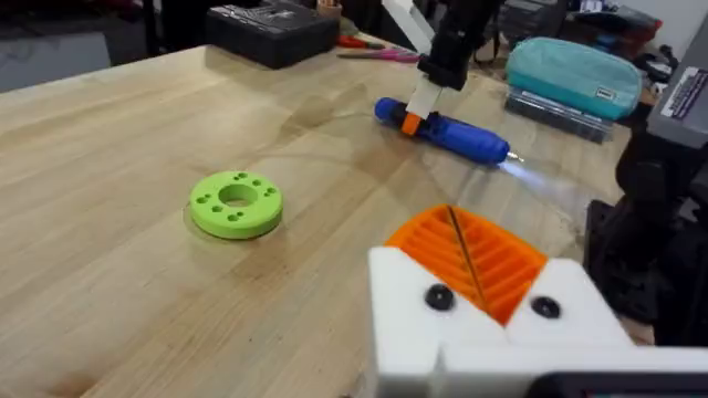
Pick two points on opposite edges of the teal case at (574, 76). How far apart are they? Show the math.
True span: about 11.5 cm
Opposite edges: (565, 103), (585, 45)
Span in pixels = sqrt((585 - 565)^2 + (103 - 45)^2) = 61 px
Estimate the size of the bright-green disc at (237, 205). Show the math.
True span: about 8.5 cm
Opposite edges: (190, 205), (282, 205)
Span in pixels = 282 - 190 = 92 px
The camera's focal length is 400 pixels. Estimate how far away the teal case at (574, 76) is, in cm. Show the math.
Distance = focal length * true span / span in pixels = 400 * 11.5 / 61 = 75.4 cm
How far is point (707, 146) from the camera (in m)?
0.33
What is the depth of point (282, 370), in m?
0.29
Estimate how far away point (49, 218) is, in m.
0.36
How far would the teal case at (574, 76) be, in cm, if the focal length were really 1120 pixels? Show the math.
Distance = focal length * true span / span in pixels = 1120 * 11.5 / 61 = 211.1 cm
